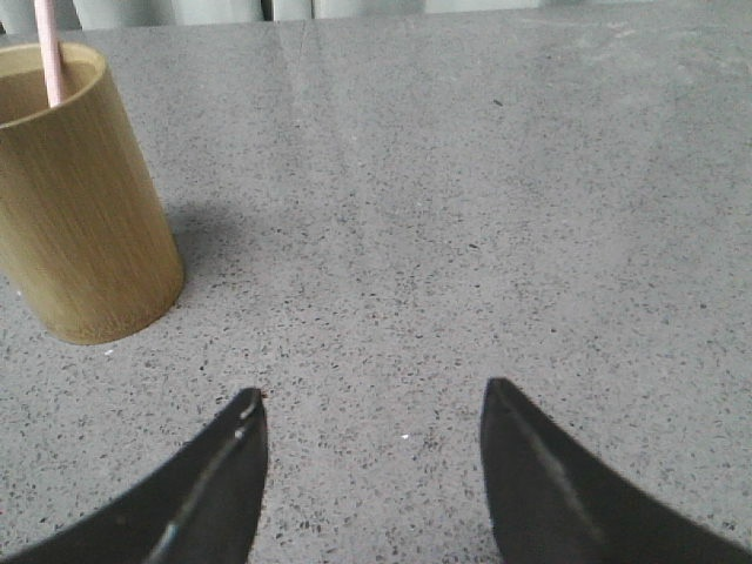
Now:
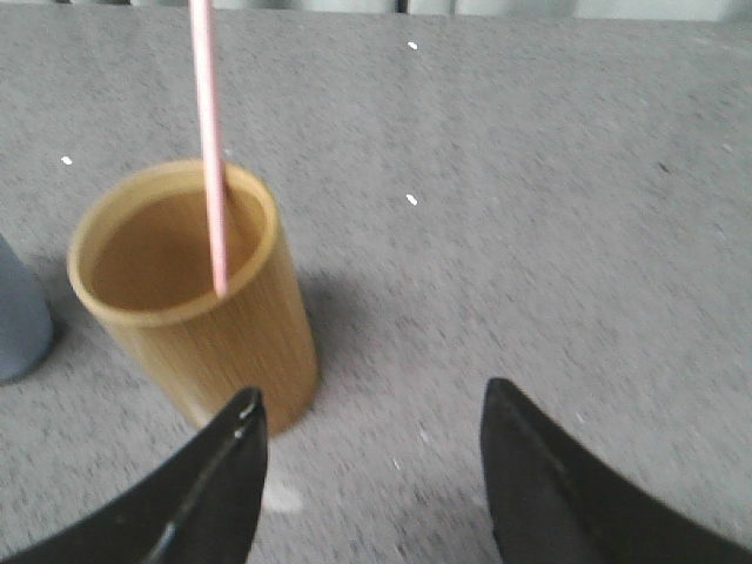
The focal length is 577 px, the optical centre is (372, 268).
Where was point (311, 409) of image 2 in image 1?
[175, 304]
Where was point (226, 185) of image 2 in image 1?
[61, 56]
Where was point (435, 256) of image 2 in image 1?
[298, 181]
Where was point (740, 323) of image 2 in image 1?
[567, 196]
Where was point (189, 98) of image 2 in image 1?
hidden
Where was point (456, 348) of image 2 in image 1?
[318, 243]
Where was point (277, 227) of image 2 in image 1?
[102, 66]
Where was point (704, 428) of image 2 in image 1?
[541, 270]
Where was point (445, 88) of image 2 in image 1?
[307, 67]
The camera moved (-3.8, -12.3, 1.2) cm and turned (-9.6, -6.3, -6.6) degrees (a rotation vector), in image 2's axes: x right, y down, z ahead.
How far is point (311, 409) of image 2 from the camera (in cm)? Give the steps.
In image 1: (175, 304)
Lens distortion: small
With the camera's turn undone = (175, 304) rotated by (9.6, 6.3, 6.6) degrees = (245, 189)
Shift in y = 189 - 409 = -220 px
Pixels from centre = 189 - 268 = -79 px
Depth = (focal length · move down - pixels from centre · move ahead) / shift = (577 · (-12.3) - (-79) · 1.2) / (-220) = (-7097.1 - (-94.8)) / (-220) = -7002.3 / (-220) = 31.8 cm
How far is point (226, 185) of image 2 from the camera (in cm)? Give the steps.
In image 1: (61, 56)
Lens distortion: small
With the camera's turn undone = (61, 56) rotated by (9.6, 6.3, 6.6) degrees = (149, -81)
Shift in y = -81 - 185 = -266 px
Pixels from centre = -81 - 268 = -349 px
Depth = (focal length · move down - pixels from centre · move ahead) / shift = (577 · (-12.3) - (-349) · 1.2) / (-266) = (-7097.1 - (-418.8)) / (-266) = -6678.3 / (-266) = 25.1 cm
